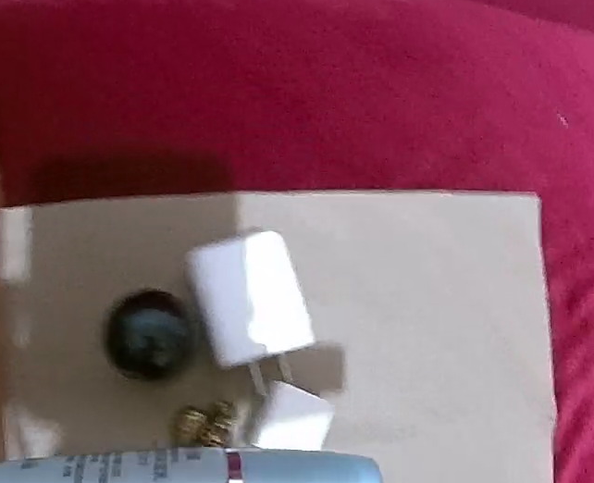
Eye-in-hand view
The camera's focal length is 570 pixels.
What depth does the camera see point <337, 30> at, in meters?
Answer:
0.332 meters
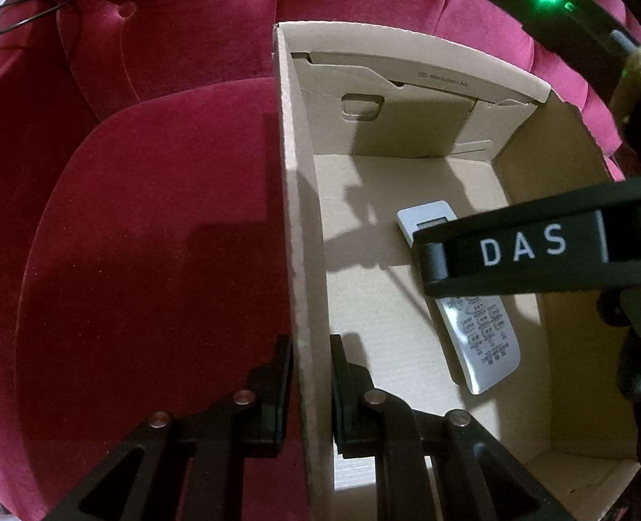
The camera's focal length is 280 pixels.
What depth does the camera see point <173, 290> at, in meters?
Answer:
0.170 meters
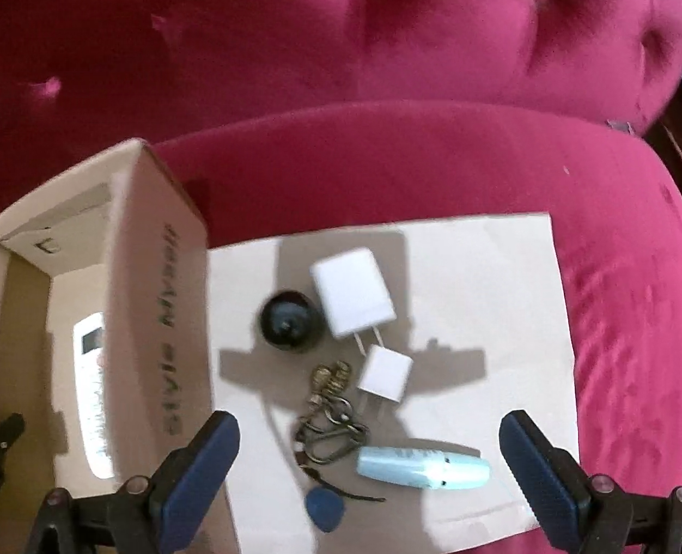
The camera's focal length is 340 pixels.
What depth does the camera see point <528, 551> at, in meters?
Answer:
0.160 meters
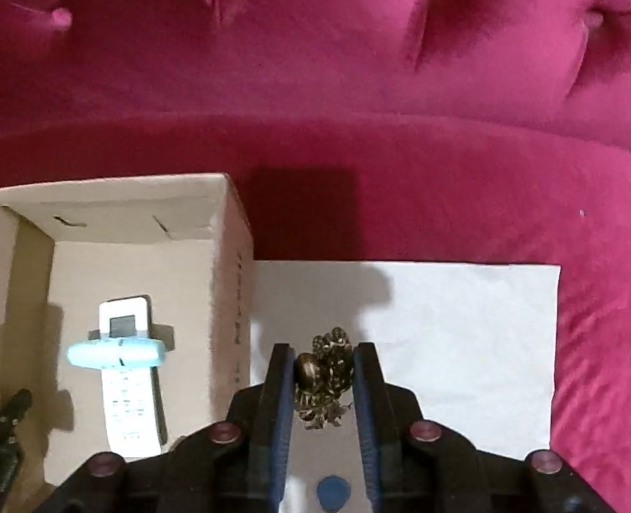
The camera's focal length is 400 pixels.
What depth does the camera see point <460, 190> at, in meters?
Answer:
0.363 meters
